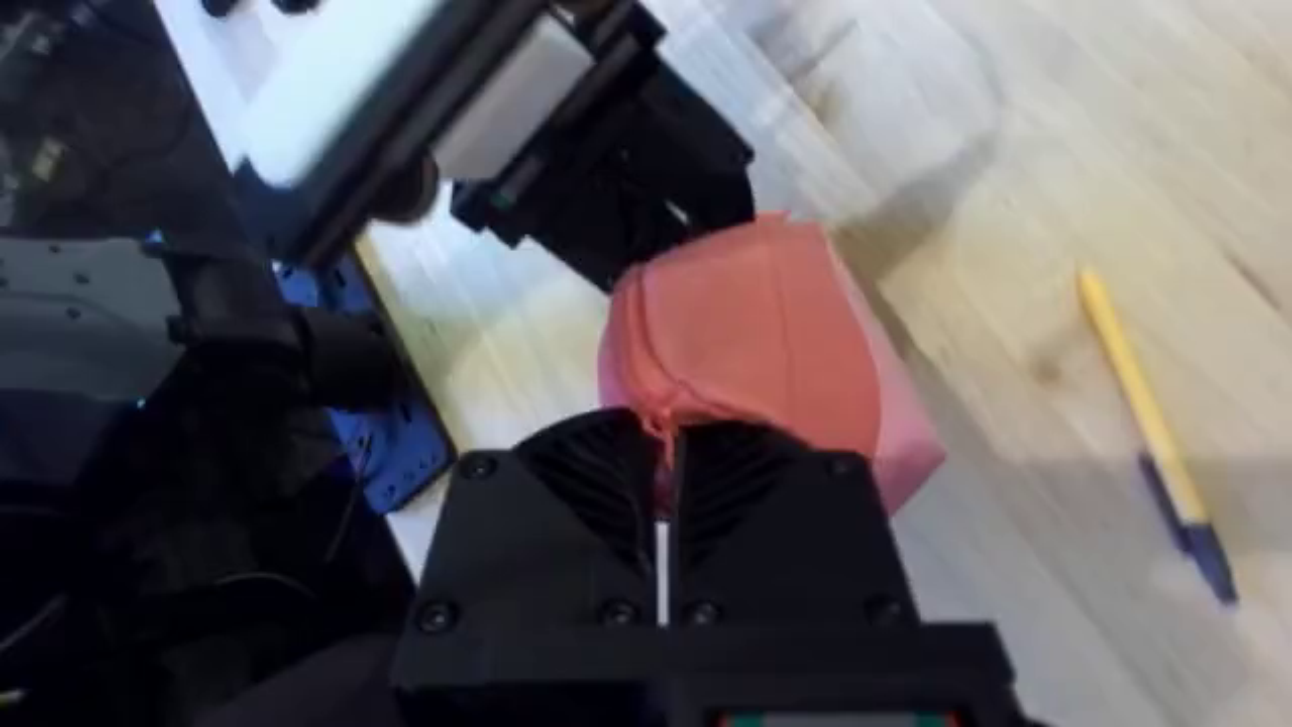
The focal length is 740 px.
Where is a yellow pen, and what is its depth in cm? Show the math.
Location: (1151, 437)
Opposite edges: (1077, 276), (1224, 602)
Size in pixels = √((1224 - 1077)² + (602 - 276)²) = 358 px
True size ≈ 14.3 cm
Depth = focal length · true size / size in pixels = 740 · 14.3 / 358 = 29.6 cm
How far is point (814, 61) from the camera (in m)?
0.394
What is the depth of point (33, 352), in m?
0.326
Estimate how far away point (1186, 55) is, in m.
0.323
